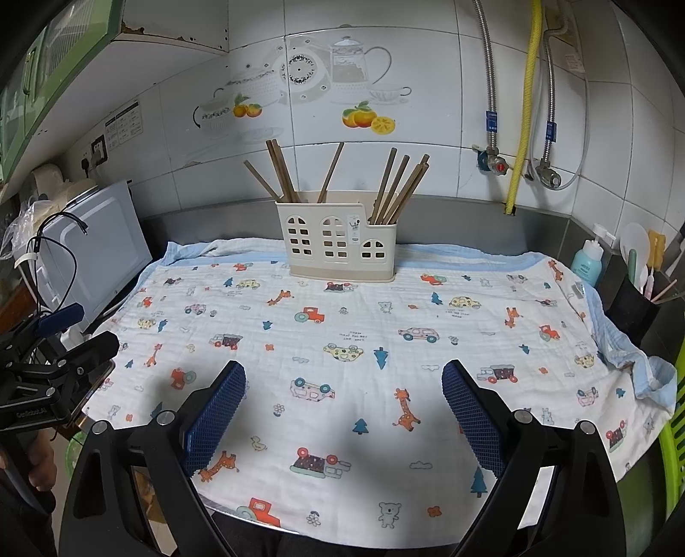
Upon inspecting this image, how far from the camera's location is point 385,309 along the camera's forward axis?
1.298 feet

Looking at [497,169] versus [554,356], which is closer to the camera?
[554,356]

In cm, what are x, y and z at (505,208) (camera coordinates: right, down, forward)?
(34.6, -17.5, 45.8)

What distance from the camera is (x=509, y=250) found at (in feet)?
1.68

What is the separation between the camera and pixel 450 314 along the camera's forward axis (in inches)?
14.82

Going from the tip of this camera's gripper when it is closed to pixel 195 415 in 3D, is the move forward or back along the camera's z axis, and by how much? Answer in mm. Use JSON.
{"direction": "back", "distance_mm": 61}

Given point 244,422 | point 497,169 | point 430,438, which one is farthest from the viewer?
point 497,169

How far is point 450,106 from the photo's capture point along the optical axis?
37.8 centimetres

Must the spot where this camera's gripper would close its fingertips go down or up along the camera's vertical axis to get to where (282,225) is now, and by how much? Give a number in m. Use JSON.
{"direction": "up", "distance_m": 0.148}

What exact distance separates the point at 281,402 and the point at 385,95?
525 mm

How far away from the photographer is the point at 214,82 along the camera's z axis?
376 mm

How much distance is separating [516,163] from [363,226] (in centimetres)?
36.2

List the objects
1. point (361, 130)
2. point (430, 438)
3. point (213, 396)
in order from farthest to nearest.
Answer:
1. point (361, 130)
2. point (430, 438)
3. point (213, 396)

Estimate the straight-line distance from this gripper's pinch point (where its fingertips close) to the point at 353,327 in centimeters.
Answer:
24.1

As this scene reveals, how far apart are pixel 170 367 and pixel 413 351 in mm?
347

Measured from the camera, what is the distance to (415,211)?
1.628 feet

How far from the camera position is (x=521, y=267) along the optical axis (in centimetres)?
45.8

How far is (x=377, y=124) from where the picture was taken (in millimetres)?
425

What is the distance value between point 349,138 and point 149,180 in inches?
21.19

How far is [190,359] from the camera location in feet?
1.08

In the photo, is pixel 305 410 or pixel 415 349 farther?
pixel 415 349

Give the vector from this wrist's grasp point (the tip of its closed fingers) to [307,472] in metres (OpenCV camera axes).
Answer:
(-0.034, 0.140, 0.083)

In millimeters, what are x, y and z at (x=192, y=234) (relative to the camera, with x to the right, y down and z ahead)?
(-381, -145, 583)

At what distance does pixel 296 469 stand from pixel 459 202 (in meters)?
0.52

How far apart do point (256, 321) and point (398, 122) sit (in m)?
0.44

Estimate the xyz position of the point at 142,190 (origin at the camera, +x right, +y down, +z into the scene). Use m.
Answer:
(-0.559, -0.284, 0.542)

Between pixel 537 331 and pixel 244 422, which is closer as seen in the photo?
pixel 244 422
